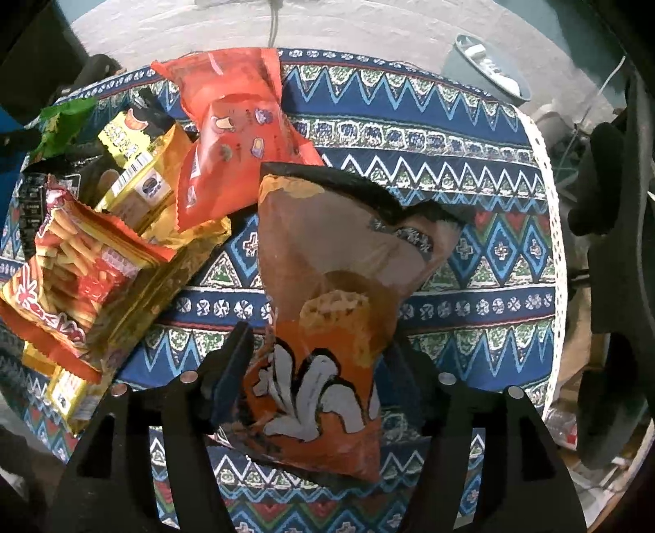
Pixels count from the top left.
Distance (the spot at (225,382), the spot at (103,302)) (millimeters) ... 71
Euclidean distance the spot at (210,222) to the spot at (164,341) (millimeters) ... 82
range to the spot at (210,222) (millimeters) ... 127
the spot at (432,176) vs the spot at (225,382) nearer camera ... spot at (225,382)
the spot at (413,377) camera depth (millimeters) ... 75
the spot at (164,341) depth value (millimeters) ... 135
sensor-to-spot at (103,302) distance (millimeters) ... 84
